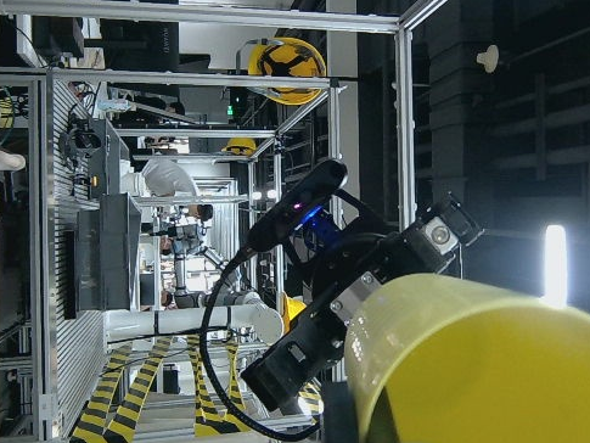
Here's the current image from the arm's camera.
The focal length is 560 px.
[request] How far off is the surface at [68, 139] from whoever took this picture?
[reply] 1.957 m
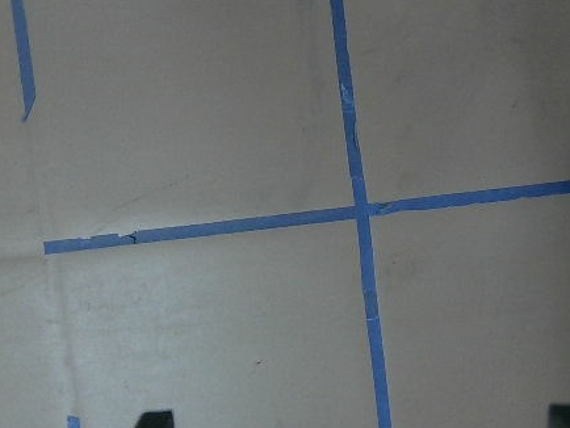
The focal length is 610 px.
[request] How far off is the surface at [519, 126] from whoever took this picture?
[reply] 0.455 m
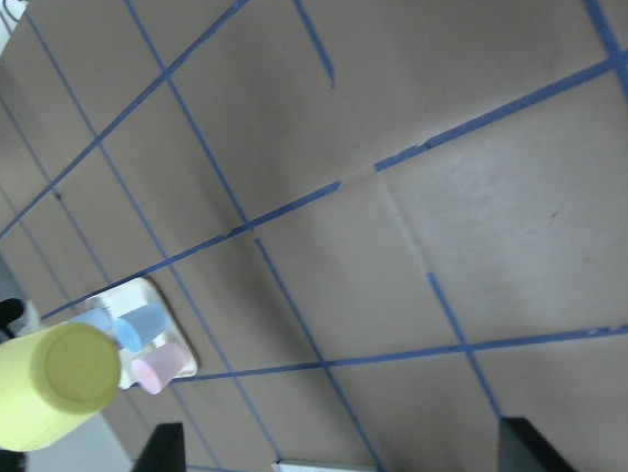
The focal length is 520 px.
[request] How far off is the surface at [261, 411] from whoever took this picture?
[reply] 0.930 m
